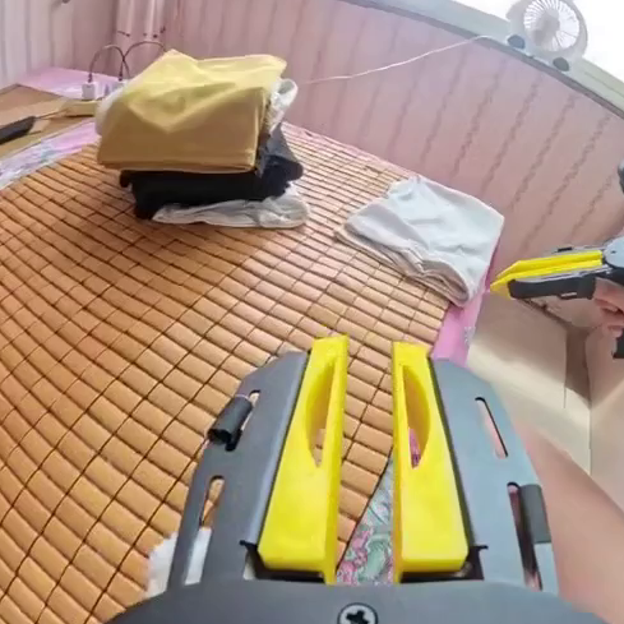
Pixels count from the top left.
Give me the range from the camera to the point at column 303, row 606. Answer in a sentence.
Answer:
Along the camera's viewing axis, the point at column 303, row 606 is 4.4 centimeters out.
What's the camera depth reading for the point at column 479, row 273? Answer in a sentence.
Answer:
Relative to the camera, the point at column 479, row 273 sits at a depth of 54.0 centimeters.
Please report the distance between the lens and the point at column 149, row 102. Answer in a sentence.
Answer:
From the viewpoint of this photo, the point at column 149, row 102 is 45.2 centimeters away.
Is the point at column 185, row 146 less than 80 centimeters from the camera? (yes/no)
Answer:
Yes.
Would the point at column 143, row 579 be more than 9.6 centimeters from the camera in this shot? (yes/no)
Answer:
Yes.
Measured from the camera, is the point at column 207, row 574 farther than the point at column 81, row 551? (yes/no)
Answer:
No.
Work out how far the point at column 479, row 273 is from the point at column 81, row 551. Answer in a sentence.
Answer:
The distance from the point at column 479, row 273 to the point at column 81, row 551 is 62.0 centimeters.
